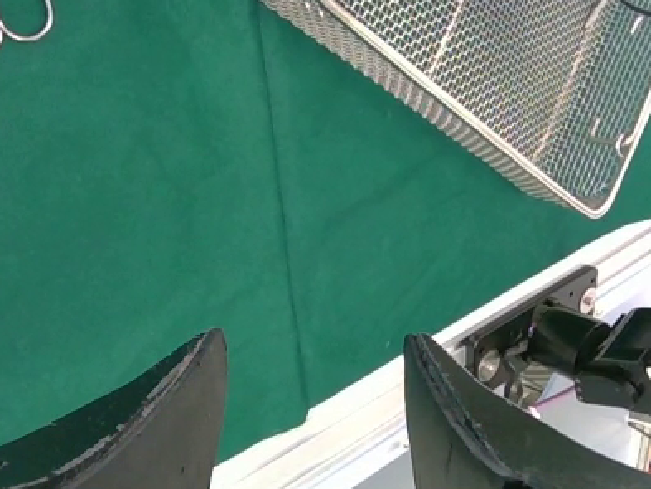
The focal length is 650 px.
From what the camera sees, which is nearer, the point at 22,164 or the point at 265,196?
the point at 22,164

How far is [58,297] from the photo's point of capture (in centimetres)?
32.5

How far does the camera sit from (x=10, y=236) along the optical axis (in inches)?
11.93

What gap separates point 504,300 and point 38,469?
1.790 ft

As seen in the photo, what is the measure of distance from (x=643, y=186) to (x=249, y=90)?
494mm

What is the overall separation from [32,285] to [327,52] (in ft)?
0.673

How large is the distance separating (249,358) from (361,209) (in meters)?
0.122

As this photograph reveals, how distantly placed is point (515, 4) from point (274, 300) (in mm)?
278

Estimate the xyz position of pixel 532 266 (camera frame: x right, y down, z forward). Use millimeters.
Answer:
(190, 20, 593)

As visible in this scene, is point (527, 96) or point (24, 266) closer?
point (24, 266)

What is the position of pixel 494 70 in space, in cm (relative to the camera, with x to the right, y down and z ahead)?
(12.4, -12.7, 47.9)

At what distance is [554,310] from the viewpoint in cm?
60.2

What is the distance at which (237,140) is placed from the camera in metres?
0.363

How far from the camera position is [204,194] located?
1.182 ft

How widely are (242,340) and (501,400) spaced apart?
1.032 feet

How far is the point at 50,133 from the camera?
302mm

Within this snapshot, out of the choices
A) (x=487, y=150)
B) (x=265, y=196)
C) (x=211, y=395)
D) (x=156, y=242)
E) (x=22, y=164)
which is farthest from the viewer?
(x=487, y=150)

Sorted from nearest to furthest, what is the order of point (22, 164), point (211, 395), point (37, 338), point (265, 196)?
point (211, 395) → point (22, 164) → point (37, 338) → point (265, 196)

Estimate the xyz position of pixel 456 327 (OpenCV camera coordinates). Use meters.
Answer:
(0.110, 0.070, 0.545)

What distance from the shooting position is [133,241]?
34.2cm

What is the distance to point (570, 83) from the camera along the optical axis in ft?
1.785

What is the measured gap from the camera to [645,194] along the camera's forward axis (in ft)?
2.248
